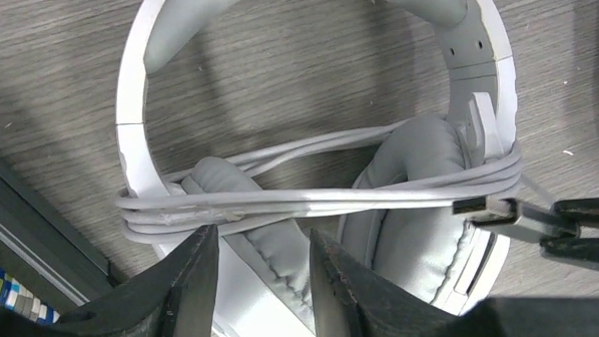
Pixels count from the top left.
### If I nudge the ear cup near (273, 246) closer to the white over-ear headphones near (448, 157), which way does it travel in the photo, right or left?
right

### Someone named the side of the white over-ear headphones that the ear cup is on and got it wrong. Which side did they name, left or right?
right

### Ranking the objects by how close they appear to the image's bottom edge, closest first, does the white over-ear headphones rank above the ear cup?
no

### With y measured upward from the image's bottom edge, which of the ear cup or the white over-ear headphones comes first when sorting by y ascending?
the ear cup

